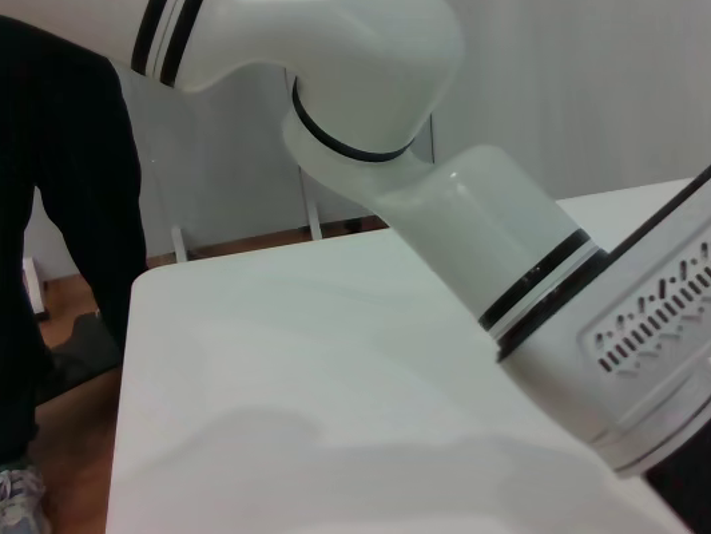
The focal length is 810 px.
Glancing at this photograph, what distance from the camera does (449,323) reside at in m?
0.613

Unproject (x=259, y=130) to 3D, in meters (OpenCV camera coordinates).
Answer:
(-0.238, -0.341, 2.031)

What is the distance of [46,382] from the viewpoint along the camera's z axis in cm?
167.2

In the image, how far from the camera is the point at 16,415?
59.56 inches

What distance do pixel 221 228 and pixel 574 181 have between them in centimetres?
105.1

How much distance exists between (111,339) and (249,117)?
2.059ft

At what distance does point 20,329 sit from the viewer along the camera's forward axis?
1.487 meters

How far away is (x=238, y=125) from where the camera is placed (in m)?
2.010

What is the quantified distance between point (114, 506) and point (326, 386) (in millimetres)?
153

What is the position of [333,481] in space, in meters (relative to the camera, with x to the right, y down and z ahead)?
(-0.013, 0.125, 0.479)

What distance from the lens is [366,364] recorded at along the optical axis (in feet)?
1.889

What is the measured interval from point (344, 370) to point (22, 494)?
1108 mm

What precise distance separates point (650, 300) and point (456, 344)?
11.60 inches

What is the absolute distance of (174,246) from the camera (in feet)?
7.063

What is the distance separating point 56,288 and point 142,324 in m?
1.649

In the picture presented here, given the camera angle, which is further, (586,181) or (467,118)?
(467,118)

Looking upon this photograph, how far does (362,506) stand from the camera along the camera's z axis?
1.508 feet

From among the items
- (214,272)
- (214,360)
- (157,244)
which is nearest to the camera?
(214,360)

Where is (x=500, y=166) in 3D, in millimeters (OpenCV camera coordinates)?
(62, -43, 344)

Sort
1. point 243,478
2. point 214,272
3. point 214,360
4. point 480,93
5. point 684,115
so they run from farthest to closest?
point 480,93
point 684,115
point 214,272
point 214,360
point 243,478

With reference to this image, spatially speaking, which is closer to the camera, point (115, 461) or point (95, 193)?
point (115, 461)

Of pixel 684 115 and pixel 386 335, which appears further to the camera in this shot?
pixel 684 115

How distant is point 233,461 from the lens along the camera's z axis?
0.501 metres
